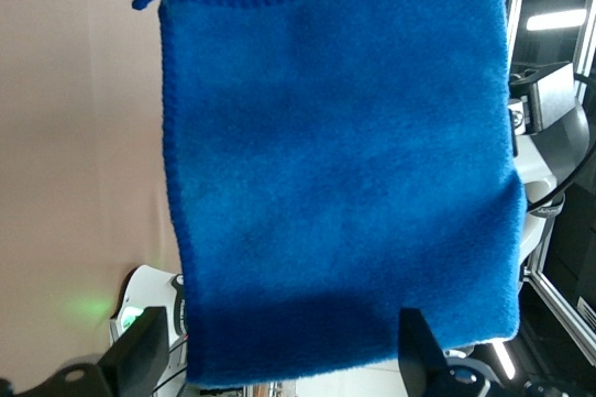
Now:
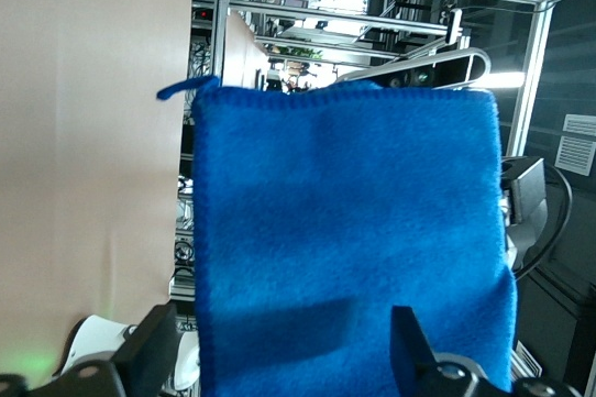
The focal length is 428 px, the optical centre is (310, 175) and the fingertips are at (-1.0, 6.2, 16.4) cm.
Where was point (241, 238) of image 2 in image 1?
[208, 136]
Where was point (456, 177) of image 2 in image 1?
[453, 72]
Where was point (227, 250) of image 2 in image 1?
[193, 148]
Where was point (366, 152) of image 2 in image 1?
[347, 46]
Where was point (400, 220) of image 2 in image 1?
[384, 117]
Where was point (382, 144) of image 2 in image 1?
[365, 38]
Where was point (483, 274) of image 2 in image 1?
[486, 178]
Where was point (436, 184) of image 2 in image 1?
[427, 79]
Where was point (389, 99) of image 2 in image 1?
out of view
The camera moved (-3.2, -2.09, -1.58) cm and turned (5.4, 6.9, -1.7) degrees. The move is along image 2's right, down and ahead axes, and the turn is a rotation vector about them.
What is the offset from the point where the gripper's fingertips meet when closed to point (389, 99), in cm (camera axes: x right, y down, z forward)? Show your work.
Match in image 1: out of view, so can't triangulate
Depth by eye ~ 17.0 cm
Right of the camera = (x - centre x) * depth / focal length = (389 - 310) * 17.0 / 428 = 3.1 cm
Down from the camera = (y - centre y) * depth / focal length = (99 - 175) * 17.0 / 428 = -3.0 cm
From the fingertips = (right, down, depth) - fingertips = (3.1, -3.0, 17.0) - (-1.0, 6.2, 16.4) = (4.1, -9.2, 0.6) cm
Between the fingers? no
